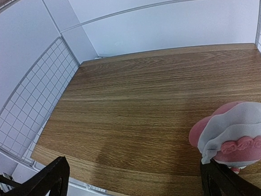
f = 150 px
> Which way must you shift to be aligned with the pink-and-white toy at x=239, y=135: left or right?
Right.
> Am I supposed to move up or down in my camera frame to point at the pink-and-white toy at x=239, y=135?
Up.
